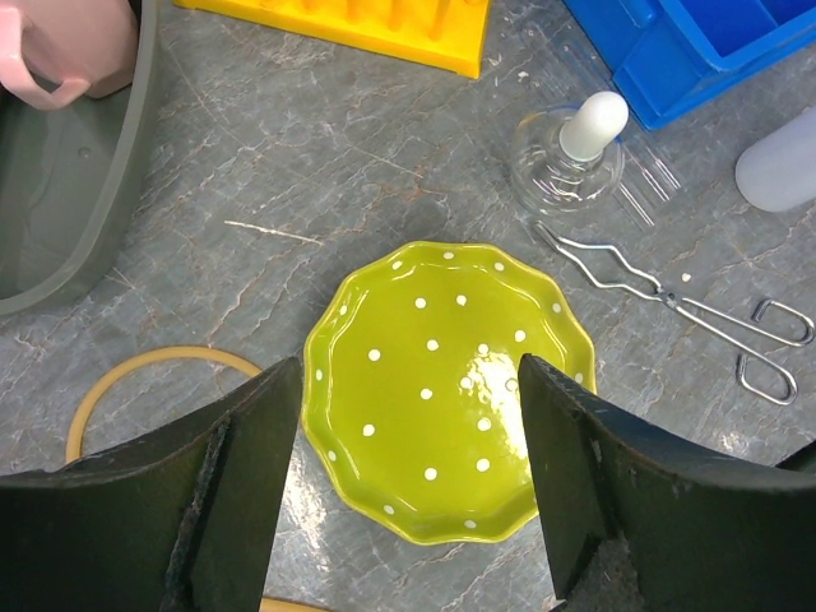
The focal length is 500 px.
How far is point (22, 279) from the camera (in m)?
0.324
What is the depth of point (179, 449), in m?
0.081
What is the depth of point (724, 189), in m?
0.397
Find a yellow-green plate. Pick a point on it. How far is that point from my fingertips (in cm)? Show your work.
Where the fingertips would meet: at (409, 370), depth ≈ 14.9 cm
Yellow-green plate: at (417, 344), depth ≈ 33.8 cm
Ahead = object depth − fingertip depth = 33.8 − 14.9 = 18.9 cm
Right of the fingertips ≈ 0.3 cm
Down from the fingertips ≈ 0.6 cm
Distance = √(ahead² + right² + down²) = √(18.9² + 0.3² + 0.6²) = 18.9 cm
